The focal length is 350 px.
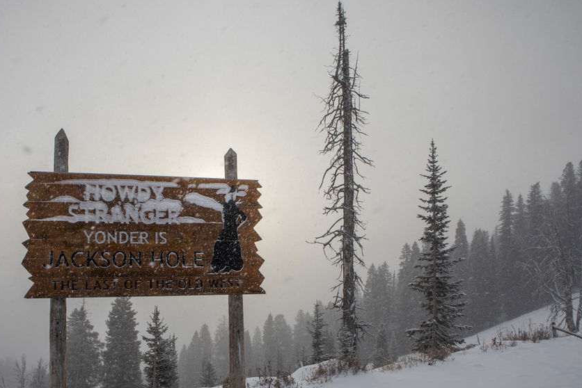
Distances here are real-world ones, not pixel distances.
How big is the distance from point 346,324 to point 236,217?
808 centimetres

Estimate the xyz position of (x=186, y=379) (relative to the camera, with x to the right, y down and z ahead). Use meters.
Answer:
(-21.71, 38.35, 67.57)

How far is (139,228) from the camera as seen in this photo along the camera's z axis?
230 inches

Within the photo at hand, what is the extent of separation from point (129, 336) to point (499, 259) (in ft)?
177

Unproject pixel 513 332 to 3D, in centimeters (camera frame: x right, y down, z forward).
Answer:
(782, 499, 1267)

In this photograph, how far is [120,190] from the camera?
587cm

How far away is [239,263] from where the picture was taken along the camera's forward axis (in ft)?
20.5

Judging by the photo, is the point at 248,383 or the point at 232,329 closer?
the point at 232,329

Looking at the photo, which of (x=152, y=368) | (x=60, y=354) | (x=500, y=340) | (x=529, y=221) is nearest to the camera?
(x=60, y=354)

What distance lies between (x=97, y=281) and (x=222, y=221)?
231 centimetres

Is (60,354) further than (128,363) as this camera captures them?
No

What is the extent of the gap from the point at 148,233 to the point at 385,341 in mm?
41121

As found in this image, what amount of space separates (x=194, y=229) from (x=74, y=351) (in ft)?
104

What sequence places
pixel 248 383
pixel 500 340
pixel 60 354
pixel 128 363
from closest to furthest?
pixel 60 354 < pixel 248 383 < pixel 500 340 < pixel 128 363

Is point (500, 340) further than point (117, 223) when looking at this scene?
Yes

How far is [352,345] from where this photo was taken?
1216cm

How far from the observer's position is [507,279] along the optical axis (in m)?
54.3

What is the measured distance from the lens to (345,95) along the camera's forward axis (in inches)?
567

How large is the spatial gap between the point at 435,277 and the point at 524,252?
141ft

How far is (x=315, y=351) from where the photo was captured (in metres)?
24.1

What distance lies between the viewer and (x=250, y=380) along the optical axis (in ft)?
29.5

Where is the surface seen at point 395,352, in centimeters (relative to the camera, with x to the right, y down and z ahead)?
(1404, 2191, 4751)

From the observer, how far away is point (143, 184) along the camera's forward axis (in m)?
6.04
